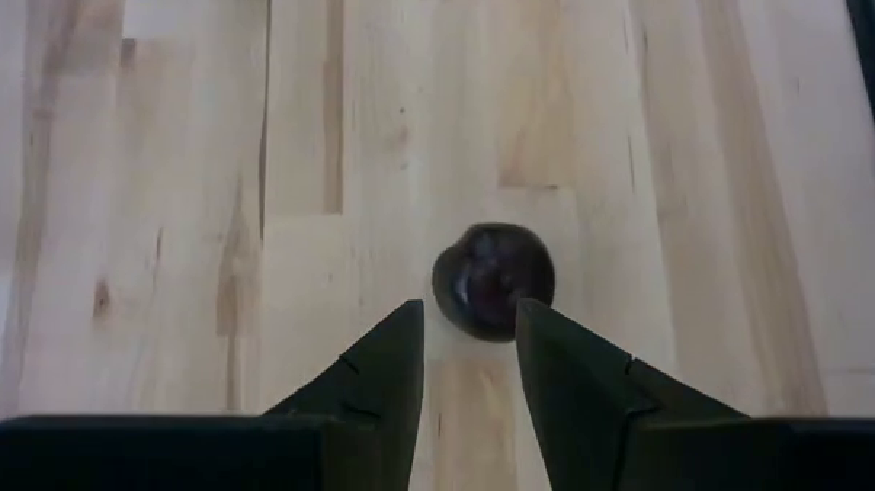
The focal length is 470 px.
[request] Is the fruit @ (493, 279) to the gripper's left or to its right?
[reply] right
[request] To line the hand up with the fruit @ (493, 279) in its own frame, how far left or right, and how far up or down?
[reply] 0.7 inches right; 1.3 inches down
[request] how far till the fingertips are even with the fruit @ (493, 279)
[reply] about 3.6 inches
